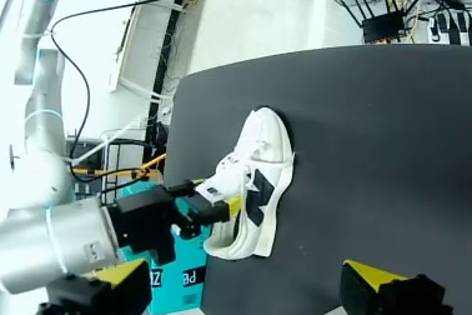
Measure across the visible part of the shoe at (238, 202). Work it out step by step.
Real size ≈ 28.3 cm
Endpoints: (223, 257), (266, 107)
Size in pixels = sqrt((266 - 223)^2 + (257 - 107)^2) = 156 px
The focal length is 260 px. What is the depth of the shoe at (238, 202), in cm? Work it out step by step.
Distance from the camera = focal length * real size / size in pixels = 260 * 28.3 / 156 = 47.2 cm
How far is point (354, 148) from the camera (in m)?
0.367
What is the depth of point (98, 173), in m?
2.355
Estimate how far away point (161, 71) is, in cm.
328.8
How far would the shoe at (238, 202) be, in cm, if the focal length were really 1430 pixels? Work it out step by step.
Distance from the camera = focal length * real size / size in pixels = 1430 * 28.3 / 156 = 259.4 cm
